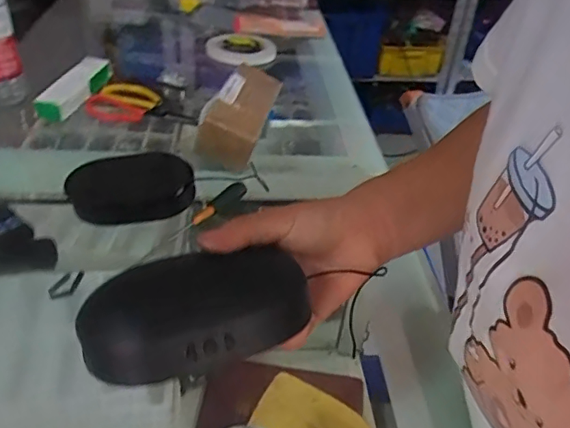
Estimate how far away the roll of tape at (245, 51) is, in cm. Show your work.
Opposite edges: (205, 48), (277, 51)
Real size ≈ 12.5 cm
Apparent size = √((277 − 205)² + (51 − 48)²) = 72 px
Focal length ≈ 520 px
Distance = focal length × real size ÷ apparent size = 520 × 12.5 ÷ 72 = 90.3 cm
